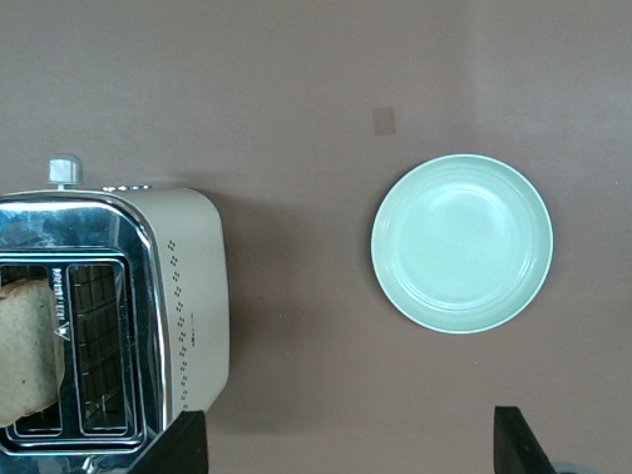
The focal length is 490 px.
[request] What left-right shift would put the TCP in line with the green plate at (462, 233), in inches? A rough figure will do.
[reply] Right 4 inches
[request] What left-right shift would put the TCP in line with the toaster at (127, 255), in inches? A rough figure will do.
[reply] Left 7 inches
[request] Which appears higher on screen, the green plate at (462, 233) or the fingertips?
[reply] The green plate at (462, 233)
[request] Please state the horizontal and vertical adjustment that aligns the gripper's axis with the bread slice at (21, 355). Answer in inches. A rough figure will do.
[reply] Left 10 inches; down 2 inches
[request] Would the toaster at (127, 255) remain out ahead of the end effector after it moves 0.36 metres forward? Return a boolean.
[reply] False
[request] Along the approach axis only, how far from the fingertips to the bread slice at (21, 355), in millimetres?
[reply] 198 millimetres
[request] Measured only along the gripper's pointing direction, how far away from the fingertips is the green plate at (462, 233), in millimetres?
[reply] 385 millimetres
